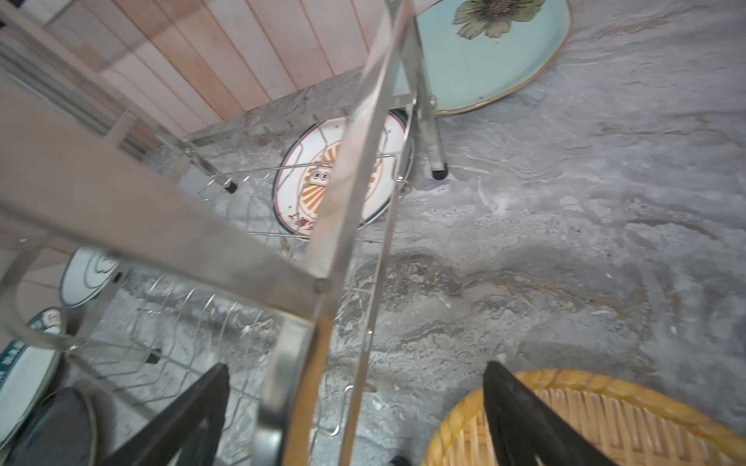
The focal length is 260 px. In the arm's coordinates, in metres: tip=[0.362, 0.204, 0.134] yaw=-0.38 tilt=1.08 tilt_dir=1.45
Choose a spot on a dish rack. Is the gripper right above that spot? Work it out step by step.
Dish rack: pixel (304, 322)
Going straight down, the gripper lands at: (351, 377)
Error right in the image ≈ 0.000 m
Error up in the image ≈ 0.012 m
Image right, in the arm's axes = (cos(yaw), sin(yaw)) = (cos(-0.38), sin(-0.38)) = (0.929, -0.371)
Image up, in the arm's axes = (-sin(yaw), cos(yaw)) = (0.371, 0.929)
Move = error right × image right + error up × image up = 0.000 × (0.929, -0.371) + 0.012 × (0.371, 0.929) = (0.004, 0.011) m
New position = tip + move = (0.362, 0.204) + (0.004, 0.011) = (0.366, 0.215) m
Distance to move = √(0.004² + 0.011²) = 0.012 m
Lined up (within 0.02 m)? 0.012 < 0.02, so yes
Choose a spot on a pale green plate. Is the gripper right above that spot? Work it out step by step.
Pale green plate: pixel (478, 68)
Going straight down, the gripper lands at: (351, 377)
Error right in the image ≈ 0.108 m
Error up in the image ≈ 0.298 m
Image right, in the arm's axes = (cos(yaw), sin(yaw)) = (cos(-0.38), sin(-0.38)) = (0.929, -0.371)
Image up, in the arm's axes = (-sin(yaw), cos(yaw)) = (0.371, 0.929)
Move = error right × image right + error up × image up = 0.108 × (0.929, -0.371) + 0.298 × (0.371, 0.929) = (0.211, 0.237) m
New position = tip + move = (0.362, 0.204) + (0.211, 0.237) = (0.573, 0.441) m
Distance to move = √(0.211² + 0.237²) = 0.317 m
Lined up (within 0.02 m)? 0.317 ≥ 0.02, so no
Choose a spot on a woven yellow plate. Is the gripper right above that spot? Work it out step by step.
Woven yellow plate: pixel (646, 429)
Going straight down, the gripper lands at: (351, 377)
Error right in the image ≈ 0.110 m
Error up in the image ≈ -0.019 m
Image right, in the arm's axes = (cos(yaw), sin(yaw)) = (cos(-0.38), sin(-0.38)) = (0.929, -0.371)
Image up, in the arm's axes = (-sin(yaw), cos(yaw)) = (0.371, 0.929)
Move = error right × image right + error up × image up = 0.110 × (0.929, -0.371) + (-0.019) × (0.371, 0.929) = (0.095, -0.058) m
New position = tip + move = (0.362, 0.204) + (0.095, -0.058) = (0.457, 0.146) m
Distance to move = √(0.095² + (-0.058)²) = 0.111 m
Lined up (within 0.02 m)? 0.111 ≥ 0.02, so no
